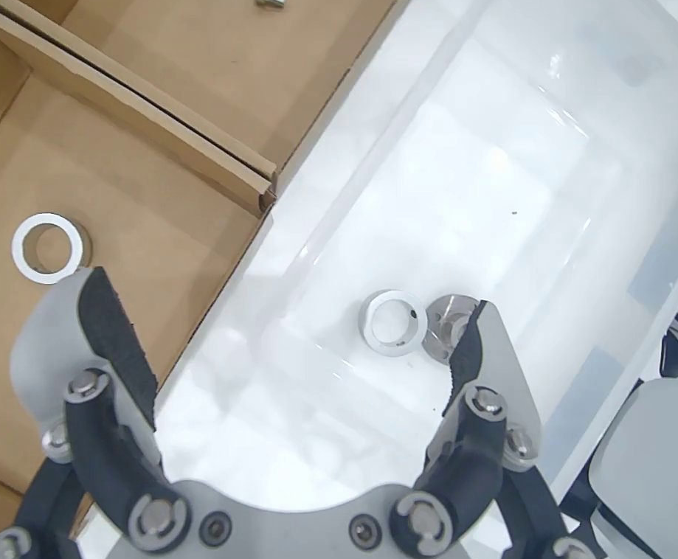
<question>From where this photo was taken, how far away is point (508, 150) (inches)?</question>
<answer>Point (508, 150) sits about 12 in away.</answer>
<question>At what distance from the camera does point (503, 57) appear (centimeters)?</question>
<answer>Approximately 29 cm.</answer>
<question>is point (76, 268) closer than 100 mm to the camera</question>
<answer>no</answer>
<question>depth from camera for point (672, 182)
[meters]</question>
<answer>0.33 m.</answer>
